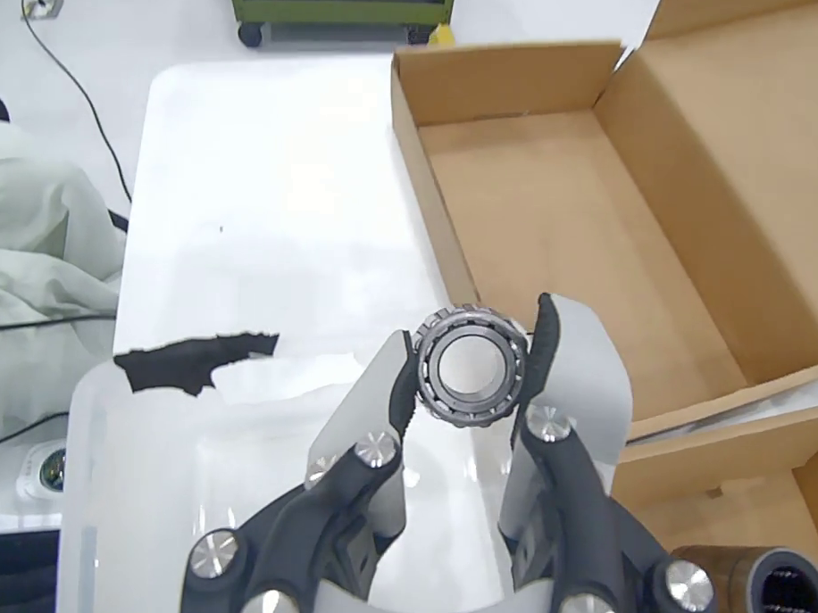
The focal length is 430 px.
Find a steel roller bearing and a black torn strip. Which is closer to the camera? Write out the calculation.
Steel roller bearing: pixel (469, 376), depth ≈ 12.6 cm
Black torn strip: pixel (196, 361), depth ≈ 18.3 cm
Compare the depths: 12.6 < 18.3
Closer to the camera: steel roller bearing
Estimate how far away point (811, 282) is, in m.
0.270
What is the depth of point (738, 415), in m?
0.240
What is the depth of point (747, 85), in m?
0.330
